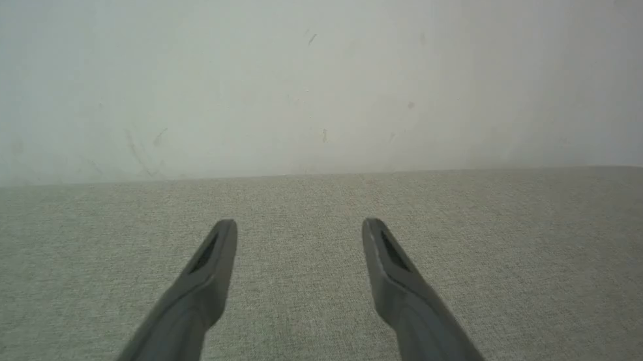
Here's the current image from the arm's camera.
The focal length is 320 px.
**Question:** Identify whichever of the point at (x=174, y=15) and the point at (x=531, y=78) lies farther from the camera.
(A) the point at (x=174, y=15)
(B) the point at (x=531, y=78)
**Answer:** B

**Question:** Identify whichever of the point at (x=281, y=62) and the point at (x=499, y=107) lies farther from the camera.
(A) the point at (x=499, y=107)
(B) the point at (x=281, y=62)
**Answer:** A

**Question:** Identify whichever of the point at (x=137, y=305) and the point at (x=542, y=166) lies farther from the camera.
(A) the point at (x=137, y=305)
(B) the point at (x=542, y=166)
**Answer:** B

**Question:** Could you estimate how far the point at (x=484, y=143) is from the camera?
(A) 63.1 inches
(B) 20.9 inches
(C) 36.3 inches
**Answer:** B

**Question:** Any idea how far the point at (x=542, y=166) is from the point at (x=499, y=107)?
(A) 6.9 inches
(B) 3.2 inches
(C) 1.5 inches
**Answer:** A

**Question:** Between the point at (x=174, y=15) and the point at (x=137, y=305), what's the distance?
(A) 12.3 inches
(B) 47.0 inches
(C) 24.0 inches
(D) 6.3 inches
**Answer:** A

**Question:** What is the direct line distance between the point at (x=484, y=143) and the point at (x=281, y=62)?
(A) 23.3 inches
(B) 13.9 inches
(C) 39.2 inches
(D) 8.3 inches
**Answer:** B

